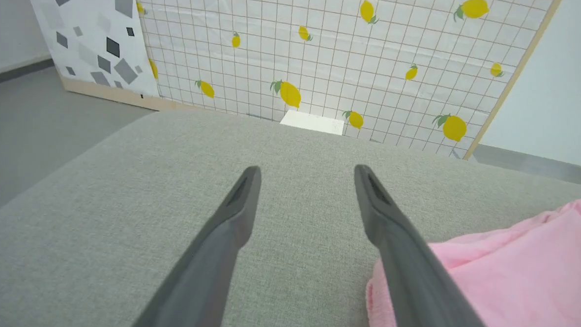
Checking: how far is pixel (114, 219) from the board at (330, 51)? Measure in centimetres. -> 72.3 centimetres.
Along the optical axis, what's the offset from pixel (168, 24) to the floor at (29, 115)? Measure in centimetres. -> 17.2 centimetres.
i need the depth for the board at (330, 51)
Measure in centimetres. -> 74.9 centimetres.
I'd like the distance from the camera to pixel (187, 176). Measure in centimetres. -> 28.2 centimetres.
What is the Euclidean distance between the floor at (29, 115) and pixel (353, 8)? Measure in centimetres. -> 135.7 centimetres.
